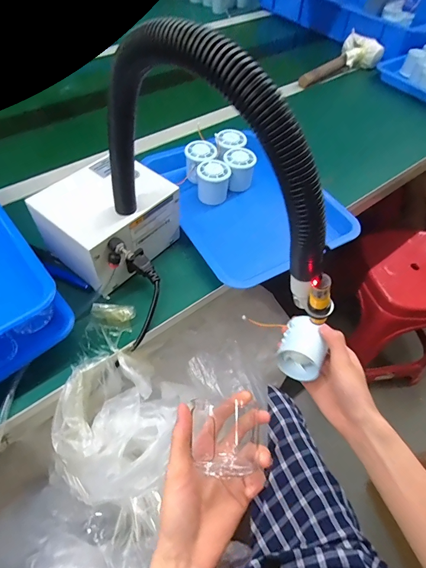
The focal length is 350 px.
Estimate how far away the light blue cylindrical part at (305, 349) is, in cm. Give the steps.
Endpoints: (302, 315), (302, 382)
Actual span ≈ 8.0 cm
Span in the image = 382 - 315 = 67 px
Distance = focal length × actual span / span in the image = 350 × 8.0 / 67 = 41.8 cm
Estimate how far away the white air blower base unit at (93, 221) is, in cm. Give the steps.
Endpoints: (56, 257), (159, 174)
Actual span ≈ 18.8 cm
Span in the image = √((159 - 56)² + (257 - 174)²) = 132 px
Distance = focal length × actual span / span in the image = 350 × 18.8 / 132 = 49.8 cm
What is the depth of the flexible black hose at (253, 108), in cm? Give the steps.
Endpoints: (146, 21), (309, 280)
Actual span ≈ 26.9 cm
Span in the image = √((309 - 146)² + (280 - 21)²) = 306 px
Distance = focal length × actual span / span in the image = 350 × 26.9 / 306 = 30.8 cm
